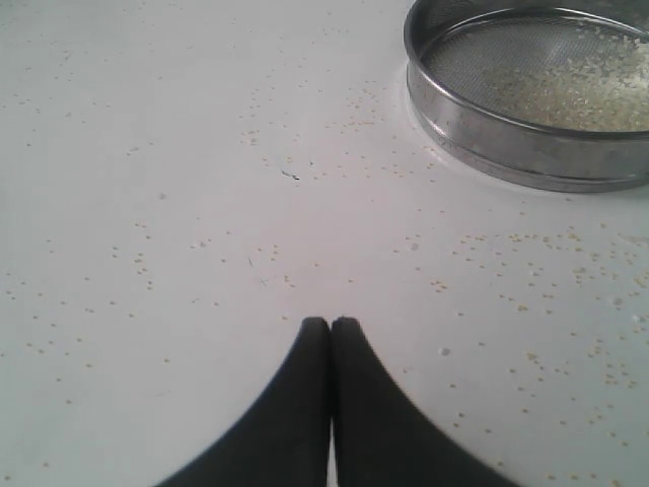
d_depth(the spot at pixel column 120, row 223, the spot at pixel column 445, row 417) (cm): 8.8
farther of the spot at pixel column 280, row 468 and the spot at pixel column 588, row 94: spot at pixel column 588, row 94
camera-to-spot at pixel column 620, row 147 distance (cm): 25.6
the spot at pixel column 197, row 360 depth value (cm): 24.2
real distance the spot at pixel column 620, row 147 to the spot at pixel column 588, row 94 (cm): 9.8
